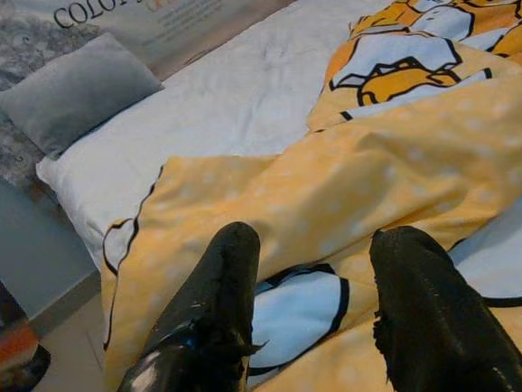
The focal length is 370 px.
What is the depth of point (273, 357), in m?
0.235
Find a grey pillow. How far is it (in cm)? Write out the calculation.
Location: (91, 83)
Edges: (21, 129), (134, 56)
Size in pixels = √((134 − 21)² + (129 − 56)²) = 135 px
Physical size ≈ 38.3 cm
Depth = focal length × physical size / size in pixels = 370 × 38.3 / 135 = 105.0 cm
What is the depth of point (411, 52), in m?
0.436
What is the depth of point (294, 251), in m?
0.250
